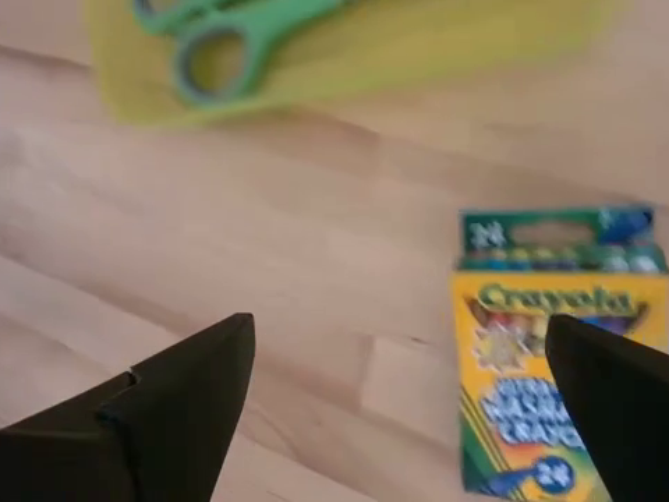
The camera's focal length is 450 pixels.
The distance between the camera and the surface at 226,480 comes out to 11.3 inches.
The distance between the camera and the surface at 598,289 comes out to 6.0 inches.
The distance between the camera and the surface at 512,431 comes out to 7.1 inches.
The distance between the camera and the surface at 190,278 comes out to 10.6 inches.
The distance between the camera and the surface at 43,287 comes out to 13.4 inches.
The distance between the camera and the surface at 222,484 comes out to 11.4 inches.
